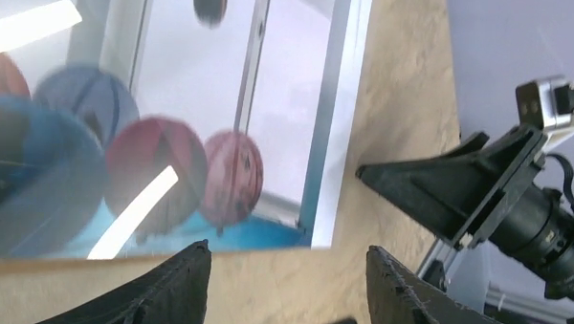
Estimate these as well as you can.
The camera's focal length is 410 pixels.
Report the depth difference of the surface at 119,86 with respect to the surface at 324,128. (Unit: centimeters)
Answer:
-12.0 cm
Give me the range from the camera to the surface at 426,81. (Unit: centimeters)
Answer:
45.5 cm
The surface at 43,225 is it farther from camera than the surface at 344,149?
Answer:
No
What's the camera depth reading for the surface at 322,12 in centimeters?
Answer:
30.4 cm
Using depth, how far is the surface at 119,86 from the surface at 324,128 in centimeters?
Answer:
16.3 cm
